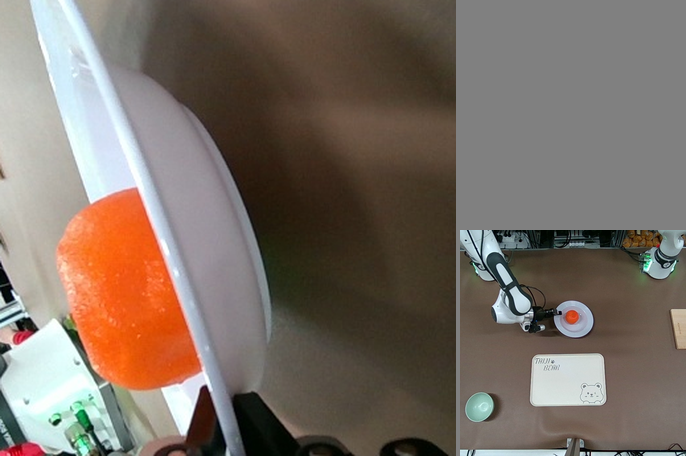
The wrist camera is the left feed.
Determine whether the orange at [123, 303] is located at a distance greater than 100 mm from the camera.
Yes
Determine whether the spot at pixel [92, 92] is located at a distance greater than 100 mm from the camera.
Yes
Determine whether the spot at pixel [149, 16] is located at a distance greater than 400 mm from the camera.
No
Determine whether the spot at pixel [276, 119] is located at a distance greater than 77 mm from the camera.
Yes
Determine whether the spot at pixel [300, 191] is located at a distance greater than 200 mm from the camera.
No
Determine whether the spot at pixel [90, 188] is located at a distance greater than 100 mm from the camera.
Yes
